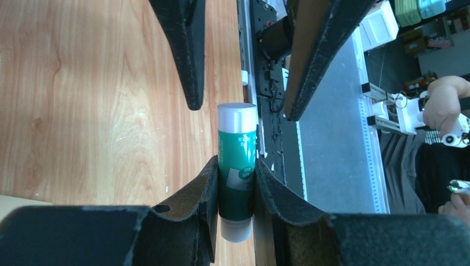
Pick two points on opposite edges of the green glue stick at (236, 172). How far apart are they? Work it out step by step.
True size ≈ 1.7 cm
Edges: (219, 172), (253, 172)
Size in pixels = 253 − 219 = 34 px
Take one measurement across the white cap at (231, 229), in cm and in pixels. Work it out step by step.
True size ≈ 1.6 cm
Edges: (221, 229), (251, 229)
Size in pixels = 251 − 221 = 30 px
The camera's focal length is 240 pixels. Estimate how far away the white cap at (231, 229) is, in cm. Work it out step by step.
Depth = focal length × true size ÷ size in pixels = 240 × 1.6 ÷ 30 = 12.8 cm
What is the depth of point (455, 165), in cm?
92.4
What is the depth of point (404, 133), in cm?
96.5
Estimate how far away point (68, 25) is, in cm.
24.4
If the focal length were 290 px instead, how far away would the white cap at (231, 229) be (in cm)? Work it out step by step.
Depth = focal length × true size ÷ size in pixels = 290 × 1.6 ÷ 30 = 15.5 cm
